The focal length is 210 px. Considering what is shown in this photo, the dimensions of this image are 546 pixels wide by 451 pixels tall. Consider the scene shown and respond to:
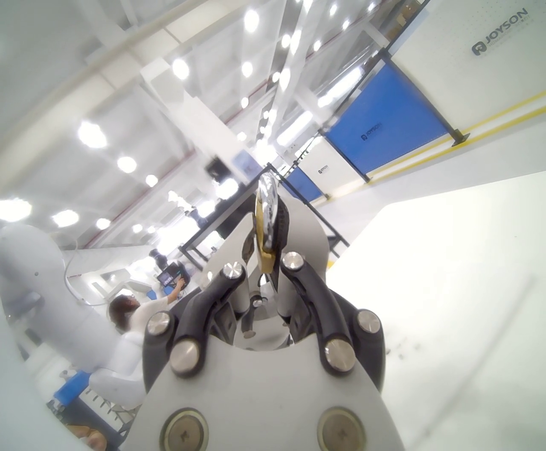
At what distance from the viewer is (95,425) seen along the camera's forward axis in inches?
82.36

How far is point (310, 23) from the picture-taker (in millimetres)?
3570

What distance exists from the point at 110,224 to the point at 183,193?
6.160 feet

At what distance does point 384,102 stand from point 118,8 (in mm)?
3166

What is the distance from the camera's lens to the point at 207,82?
366.7cm

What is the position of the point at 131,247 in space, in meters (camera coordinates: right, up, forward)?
(-3.902, -0.858, 5.562)

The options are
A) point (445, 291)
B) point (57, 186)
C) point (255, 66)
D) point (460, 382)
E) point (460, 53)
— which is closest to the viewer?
point (460, 382)

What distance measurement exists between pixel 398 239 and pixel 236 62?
446.3cm

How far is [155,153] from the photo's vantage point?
13.911 ft

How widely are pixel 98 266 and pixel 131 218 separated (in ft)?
4.442

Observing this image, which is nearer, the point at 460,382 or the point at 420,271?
the point at 460,382

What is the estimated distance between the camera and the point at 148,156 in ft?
13.608

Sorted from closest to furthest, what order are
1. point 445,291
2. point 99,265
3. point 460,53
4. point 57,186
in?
point 445,291 → point 460,53 → point 57,186 → point 99,265

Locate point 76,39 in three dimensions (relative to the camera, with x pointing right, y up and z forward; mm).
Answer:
(-2180, 1970, 1993)

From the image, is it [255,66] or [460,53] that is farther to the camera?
[255,66]

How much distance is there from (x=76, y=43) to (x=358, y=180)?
4139 mm

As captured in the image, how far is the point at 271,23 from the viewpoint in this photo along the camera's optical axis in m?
3.499

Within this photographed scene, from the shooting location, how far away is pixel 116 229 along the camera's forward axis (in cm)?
494.7

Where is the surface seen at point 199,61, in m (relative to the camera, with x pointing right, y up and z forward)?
(-1.168, 2.508, 3.200)

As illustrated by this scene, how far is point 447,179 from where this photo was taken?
5.316 feet

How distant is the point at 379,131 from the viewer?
246.0cm

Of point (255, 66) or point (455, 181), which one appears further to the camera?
point (255, 66)

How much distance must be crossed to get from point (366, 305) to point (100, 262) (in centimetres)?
629.0
